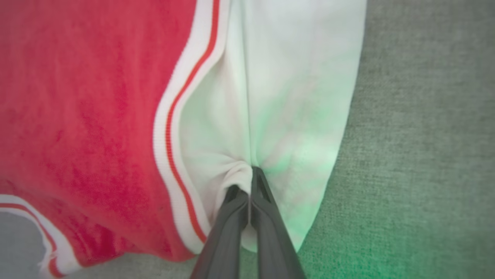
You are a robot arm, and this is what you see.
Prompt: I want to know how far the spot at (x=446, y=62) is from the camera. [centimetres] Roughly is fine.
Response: 6 cm

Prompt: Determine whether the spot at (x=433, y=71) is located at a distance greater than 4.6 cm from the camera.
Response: yes

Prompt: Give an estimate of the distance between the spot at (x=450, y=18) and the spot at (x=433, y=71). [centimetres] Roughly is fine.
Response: 2 cm

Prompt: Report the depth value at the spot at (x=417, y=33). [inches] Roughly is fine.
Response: 3 in

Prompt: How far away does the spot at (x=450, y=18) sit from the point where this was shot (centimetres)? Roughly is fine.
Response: 6 cm

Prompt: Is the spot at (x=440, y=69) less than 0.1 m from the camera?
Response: yes

